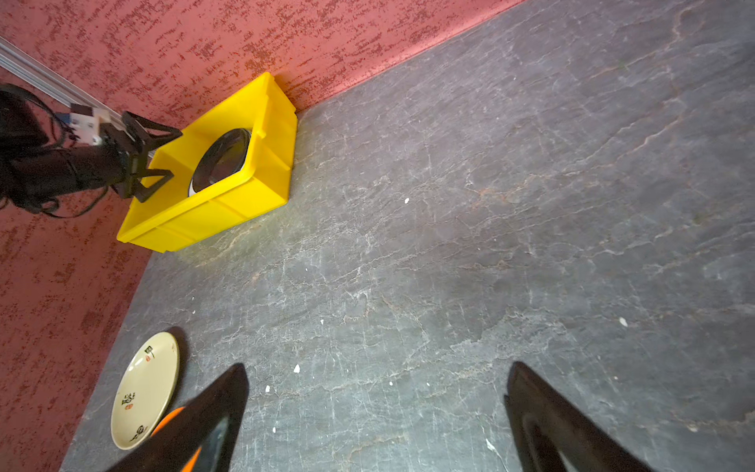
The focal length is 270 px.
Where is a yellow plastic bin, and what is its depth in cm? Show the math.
Pixel: (174, 220)
Opposite edges: (122, 241), (296, 123)
Span in pixels = √((296 - 122)² + (241 - 123)²) = 210 px
Physical span ≈ 39.9 cm
Distance = focal length × physical span / span in pixels = 270 × 39.9 / 210 = 51.3 cm
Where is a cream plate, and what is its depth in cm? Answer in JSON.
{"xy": [148, 382], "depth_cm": 44.0}
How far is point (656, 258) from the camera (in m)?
0.213
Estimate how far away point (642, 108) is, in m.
0.263
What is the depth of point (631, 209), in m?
0.234
